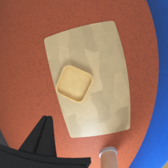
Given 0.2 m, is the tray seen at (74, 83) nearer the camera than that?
No.
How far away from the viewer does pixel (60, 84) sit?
Depth: 32.1 cm.
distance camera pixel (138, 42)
Looks like 27.3 cm.
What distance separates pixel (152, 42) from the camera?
Looks like 26.6 cm.
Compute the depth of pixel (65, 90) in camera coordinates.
It's 32.4 cm away.
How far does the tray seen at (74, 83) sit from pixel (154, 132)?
Approximately 64.5 cm.
